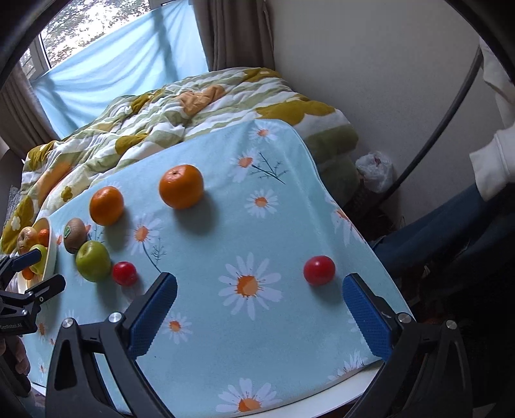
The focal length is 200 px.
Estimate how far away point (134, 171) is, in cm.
29.4
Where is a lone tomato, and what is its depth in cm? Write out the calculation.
Position in the image: (319, 270)
Edges: (303, 275), (335, 266)
Size in pixels = √((335 - 303)² + (275 - 266)²) = 33 px
Physical size ≈ 3.0 cm
Distance from the camera = focal length · physical size / size in pixels = 200 · 3.0 / 33 = 18.2 cm
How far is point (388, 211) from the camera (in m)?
0.67
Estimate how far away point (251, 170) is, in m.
0.27
